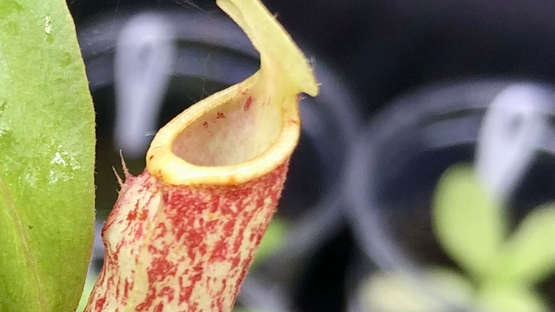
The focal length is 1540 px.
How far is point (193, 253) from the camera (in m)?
0.172
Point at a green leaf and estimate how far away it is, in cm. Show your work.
Location: (468, 221)
Edge pixels: (452, 167), (485, 278)
Span in the image = sqrt((485 - 452)**2 + (278 - 167)**2) = 116 px
Actual span ~ 3.5 cm
Depth = focal length * actual span / span in the image = 1540 * 3.5 / 116 = 46.5 cm
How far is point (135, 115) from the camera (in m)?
0.422
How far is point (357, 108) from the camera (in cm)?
50.8
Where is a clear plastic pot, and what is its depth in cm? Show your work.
Location: (192, 72)
Edge pixels: (81, 28), (342, 205)
Span in the image = sqrt((342 - 81)**2 + (205 - 28)**2) = 315 px
Actual span ~ 9.4 cm
Depth = focal length * actual span / span in the image = 1540 * 9.4 / 315 = 46.0 cm
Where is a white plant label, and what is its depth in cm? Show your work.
Location: (141, 79)
Edge pixels: (130, 157), (149, 13)
Span in the image = sqrt((149 - 130)**2 + (157 - 13)**2) = 145 px
Actual span ~ 4.1 cm
Depth = focal length * actual span / span in the image = 1540 * 4.1 / 145 = 43.5 cm
